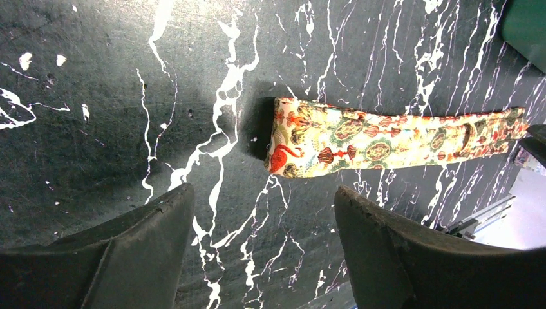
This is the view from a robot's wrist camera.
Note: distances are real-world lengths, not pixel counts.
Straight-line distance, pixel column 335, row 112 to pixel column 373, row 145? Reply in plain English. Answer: From pixel column 335, row 112 to pixel column 373, row 145 it is 94 mm.
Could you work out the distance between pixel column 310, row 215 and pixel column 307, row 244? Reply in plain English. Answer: Going straight from pixel column 310, row 215 to pixel column 307, row 244 covers 35 mm.
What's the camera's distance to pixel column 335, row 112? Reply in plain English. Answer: From the viewpoint of this photo, pixel column 335, row 112 is 172 mm away.
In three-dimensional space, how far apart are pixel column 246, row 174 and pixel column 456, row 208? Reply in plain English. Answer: A straight line from pixel column 246, row 174 to pixel column 456, row 208 would be 446 mm long.
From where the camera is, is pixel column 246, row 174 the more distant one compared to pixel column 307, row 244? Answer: No.
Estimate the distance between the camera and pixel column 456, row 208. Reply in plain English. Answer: Pixel column 456, row 208 is at a depth of 476 mm.
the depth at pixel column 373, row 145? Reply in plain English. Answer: From where the picture was taken, pixel column 373, row 145 is about 248 mm away.
